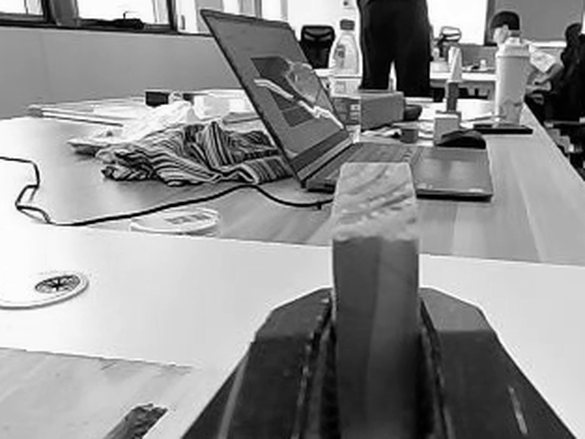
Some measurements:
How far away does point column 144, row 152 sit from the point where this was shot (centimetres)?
74.8

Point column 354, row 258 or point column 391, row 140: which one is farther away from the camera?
point column 391, row 140

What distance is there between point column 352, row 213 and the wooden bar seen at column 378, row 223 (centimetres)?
0.5

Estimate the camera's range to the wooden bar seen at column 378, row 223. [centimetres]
8.2

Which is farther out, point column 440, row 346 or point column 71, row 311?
point column 71, row 311

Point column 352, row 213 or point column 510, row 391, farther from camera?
point column 352, row 213

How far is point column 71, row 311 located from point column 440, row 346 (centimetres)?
29.9

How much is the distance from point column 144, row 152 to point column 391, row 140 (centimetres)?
49.0

